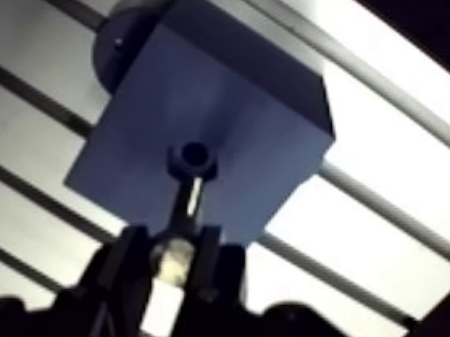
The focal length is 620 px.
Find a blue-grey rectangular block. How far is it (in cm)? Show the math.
Position in the image: (216, 91)
Edge pixels: (121, 84), (292, 187)
Size in pixels = √((292 − 121)² + (187 − 84)²) = 200 px
True size ≈ 7.2 cm
Depth = focal length × true size ÷ size in pixels = 620 × 7.2 ÷ 200 = 22.3 cm
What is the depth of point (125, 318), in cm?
14.4
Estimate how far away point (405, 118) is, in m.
0.288
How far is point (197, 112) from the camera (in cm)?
21.2
